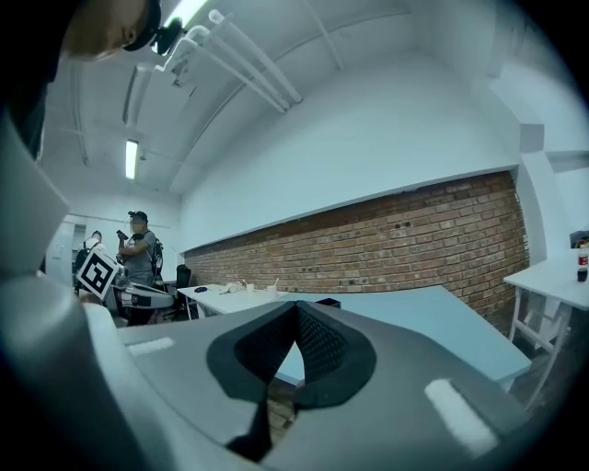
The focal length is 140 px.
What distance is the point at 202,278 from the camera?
2280 mm

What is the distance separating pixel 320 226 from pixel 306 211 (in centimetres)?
17.9

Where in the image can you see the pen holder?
[329, 304]

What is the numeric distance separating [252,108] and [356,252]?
210.0 centimetres

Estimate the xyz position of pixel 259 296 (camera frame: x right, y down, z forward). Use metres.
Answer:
(-0.331, 0.542, 1.121)

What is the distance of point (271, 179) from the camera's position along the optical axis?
1.265 meters

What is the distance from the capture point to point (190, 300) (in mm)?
1722

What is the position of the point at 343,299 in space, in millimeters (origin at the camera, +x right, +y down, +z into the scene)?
(296, 420, 822)

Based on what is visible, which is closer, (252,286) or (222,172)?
(252,286)

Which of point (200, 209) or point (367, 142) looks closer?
point (367, 142)

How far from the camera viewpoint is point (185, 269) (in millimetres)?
2374

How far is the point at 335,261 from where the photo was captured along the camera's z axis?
101.2 centimetres

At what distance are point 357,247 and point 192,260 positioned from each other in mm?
3281

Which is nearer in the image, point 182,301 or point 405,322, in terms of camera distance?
point 405,322

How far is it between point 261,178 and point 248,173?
263mm

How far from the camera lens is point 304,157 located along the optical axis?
3.545ft

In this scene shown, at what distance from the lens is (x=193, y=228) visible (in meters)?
2.347

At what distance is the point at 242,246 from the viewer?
1626mm

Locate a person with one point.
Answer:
[141, 258]
